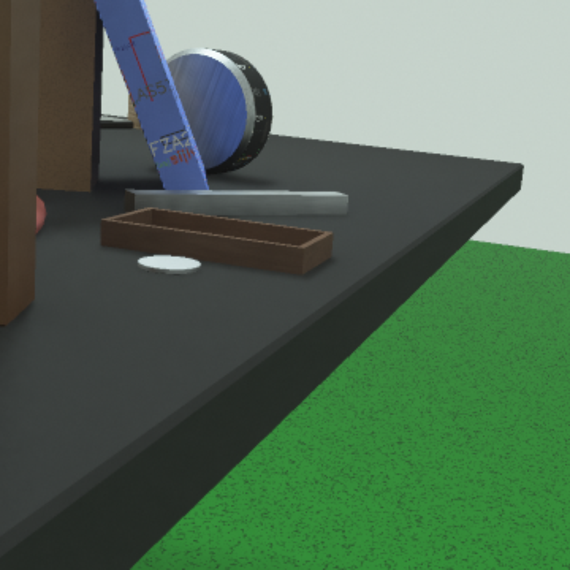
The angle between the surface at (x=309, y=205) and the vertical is 0 deg.
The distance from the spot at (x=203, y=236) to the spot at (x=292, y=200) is 14.2 centimeters.
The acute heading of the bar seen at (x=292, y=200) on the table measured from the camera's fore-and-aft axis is 59 deg.
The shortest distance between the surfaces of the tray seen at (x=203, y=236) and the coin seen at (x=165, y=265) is 0.8 centimeters.
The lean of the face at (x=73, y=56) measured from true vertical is 0 deg.
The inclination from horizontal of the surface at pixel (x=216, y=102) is 90 deg.
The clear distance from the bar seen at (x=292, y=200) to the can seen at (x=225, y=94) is 11.1 centimeters.
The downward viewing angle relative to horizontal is 13 deg.
